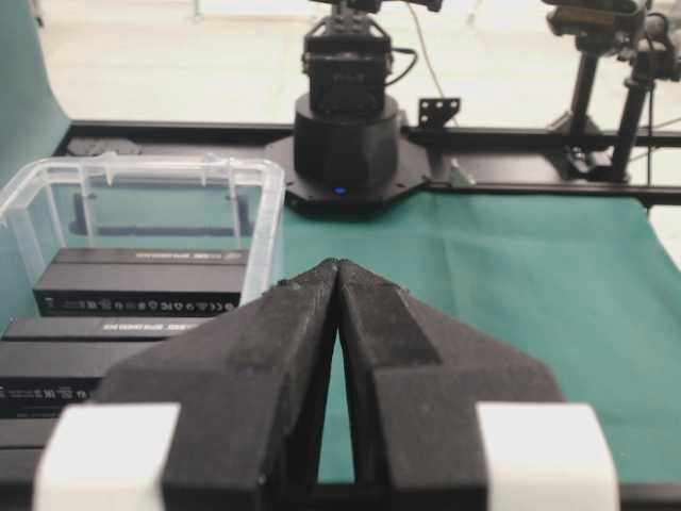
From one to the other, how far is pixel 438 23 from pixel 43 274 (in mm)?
4097

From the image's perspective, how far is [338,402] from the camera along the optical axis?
51.9cm

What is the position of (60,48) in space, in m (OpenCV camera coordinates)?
(-1.416, -1.063, 3.549)

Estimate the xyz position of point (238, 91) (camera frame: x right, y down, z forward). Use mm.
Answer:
(-405, -714, 3033)

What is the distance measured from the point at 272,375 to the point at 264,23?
13.640ft

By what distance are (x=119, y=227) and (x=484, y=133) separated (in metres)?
0.566

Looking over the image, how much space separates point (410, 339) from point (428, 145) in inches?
33.04

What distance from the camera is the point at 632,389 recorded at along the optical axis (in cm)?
53.3

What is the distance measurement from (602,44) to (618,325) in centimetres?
24.7

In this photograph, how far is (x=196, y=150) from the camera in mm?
893

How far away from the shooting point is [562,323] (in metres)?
0.606

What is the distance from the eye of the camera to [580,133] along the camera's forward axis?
93.0cm

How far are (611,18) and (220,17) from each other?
3.810m

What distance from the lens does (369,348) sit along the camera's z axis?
0.337 ft

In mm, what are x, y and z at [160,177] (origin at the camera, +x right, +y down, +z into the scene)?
(-127, -55, 508)

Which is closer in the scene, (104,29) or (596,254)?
(596,254)

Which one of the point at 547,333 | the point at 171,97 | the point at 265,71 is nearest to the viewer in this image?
the point at 547,333

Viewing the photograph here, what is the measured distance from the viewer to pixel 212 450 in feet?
0.241

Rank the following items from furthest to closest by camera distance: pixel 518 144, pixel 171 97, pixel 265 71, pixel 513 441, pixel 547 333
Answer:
pixel 265 71
pixel 171 97
pixel 518 144
pixel 547 333
pixel 513 441

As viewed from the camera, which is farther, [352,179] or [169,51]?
[169,51]

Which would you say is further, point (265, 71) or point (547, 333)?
point (265, 71)

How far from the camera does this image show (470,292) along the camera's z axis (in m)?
0.645

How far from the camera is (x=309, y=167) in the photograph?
2.548 ft
